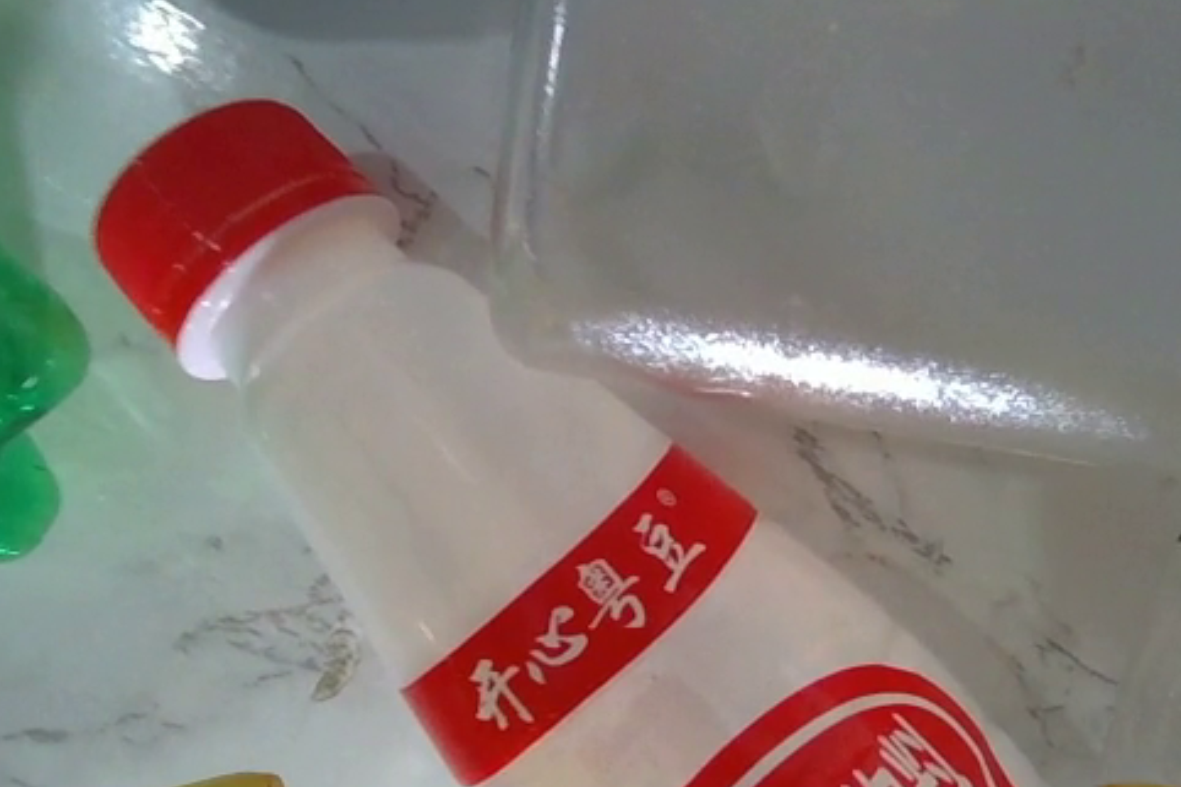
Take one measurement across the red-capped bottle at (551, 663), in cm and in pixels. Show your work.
True size: about 4.3 cm
Endpoints: (443, 760), (740, 496)
Size in the image = sqrt((740 - 443)^2 + (760 - 496)^2) = 397 px
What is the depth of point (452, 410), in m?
0.103
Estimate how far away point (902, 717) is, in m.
0.100
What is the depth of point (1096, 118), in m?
0.129
